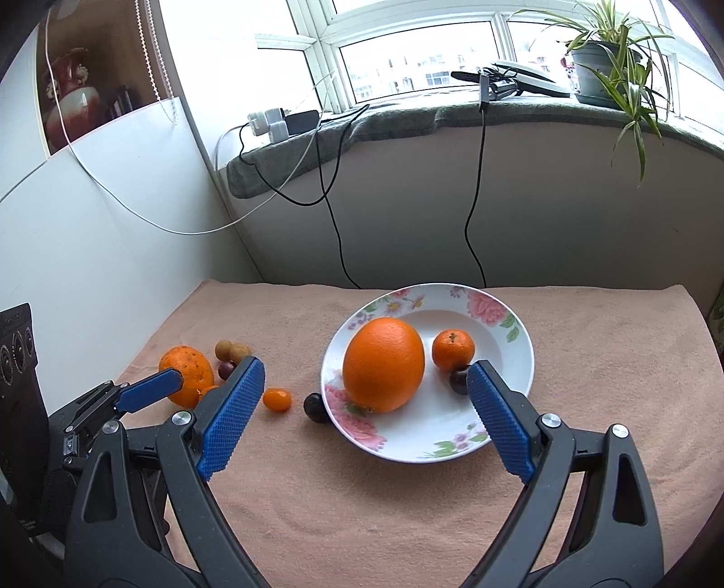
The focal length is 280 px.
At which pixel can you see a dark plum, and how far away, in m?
(458, 381), 0.200 m

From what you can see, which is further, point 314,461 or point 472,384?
point 314,461

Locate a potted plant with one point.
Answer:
(607, 59)

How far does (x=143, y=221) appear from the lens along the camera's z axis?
1.208ft

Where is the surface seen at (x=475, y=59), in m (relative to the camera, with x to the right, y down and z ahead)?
(0.431, -0.880, 0.747)

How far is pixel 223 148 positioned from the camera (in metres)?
0.50

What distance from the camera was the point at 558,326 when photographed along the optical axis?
0.23 metres

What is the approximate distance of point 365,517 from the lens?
5.82 inches

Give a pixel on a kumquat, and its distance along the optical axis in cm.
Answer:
(277, 399), 23.7 cm

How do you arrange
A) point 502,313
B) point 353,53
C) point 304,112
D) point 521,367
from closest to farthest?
1. point 521,367
2. point 502,313
3. point 304,112
4. point 353,53

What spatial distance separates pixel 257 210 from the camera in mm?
521

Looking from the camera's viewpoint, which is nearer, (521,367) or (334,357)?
(521,367)

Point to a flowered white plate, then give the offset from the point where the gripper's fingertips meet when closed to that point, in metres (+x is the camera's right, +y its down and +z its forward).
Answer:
[507, 312], offset (0.126, -0.012, 0.095)

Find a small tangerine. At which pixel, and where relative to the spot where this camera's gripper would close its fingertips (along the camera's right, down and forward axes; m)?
(454, 349), offset (0.071, 0.015, 0.081)

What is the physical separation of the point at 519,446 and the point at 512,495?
13.3 centimetres

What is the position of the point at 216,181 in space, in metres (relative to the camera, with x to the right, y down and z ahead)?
(-0.319, -0.225, 0.510)

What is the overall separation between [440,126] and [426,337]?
268 mm

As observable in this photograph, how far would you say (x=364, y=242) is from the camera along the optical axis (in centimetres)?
47.9

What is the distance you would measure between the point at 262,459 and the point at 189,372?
12.5 centimetres

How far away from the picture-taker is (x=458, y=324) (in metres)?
0.25

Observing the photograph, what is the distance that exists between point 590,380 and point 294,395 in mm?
278

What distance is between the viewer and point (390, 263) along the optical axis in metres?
0.49
